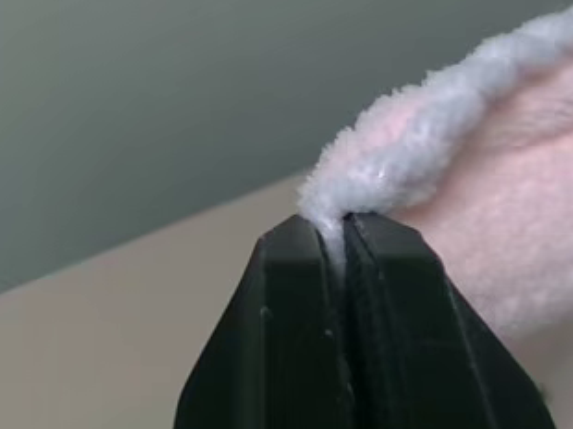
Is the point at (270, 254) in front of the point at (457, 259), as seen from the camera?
Yes.
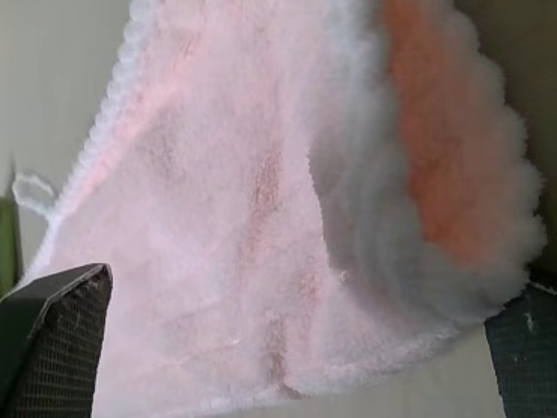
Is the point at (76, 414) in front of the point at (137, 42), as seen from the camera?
Yes.
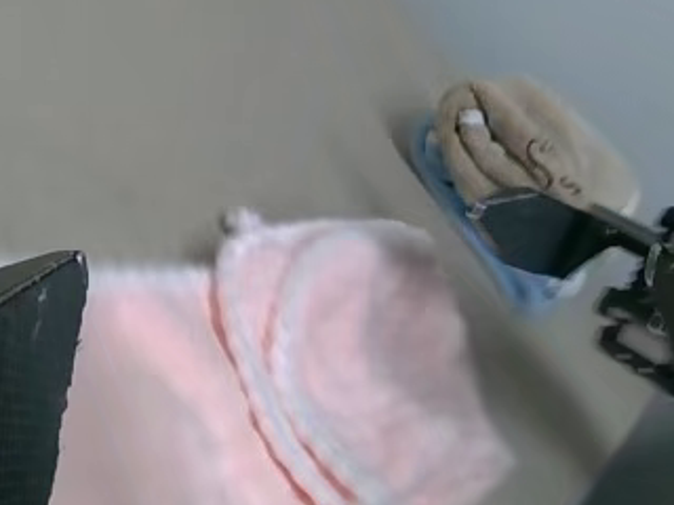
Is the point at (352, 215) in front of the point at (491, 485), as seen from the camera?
No.
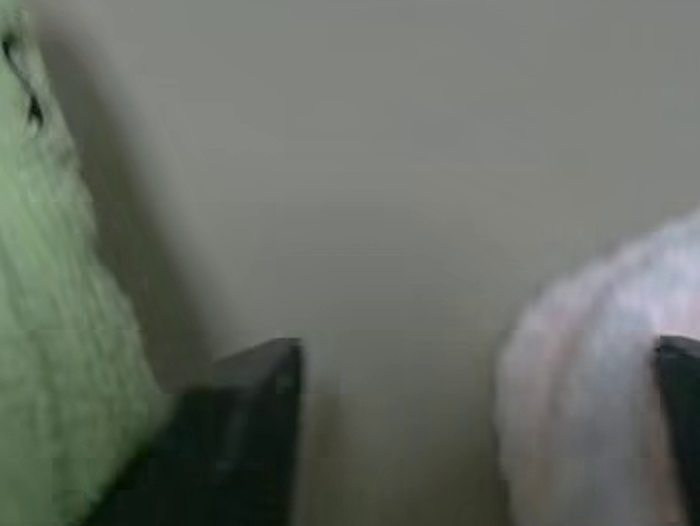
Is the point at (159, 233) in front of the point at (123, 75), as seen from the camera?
Yes.
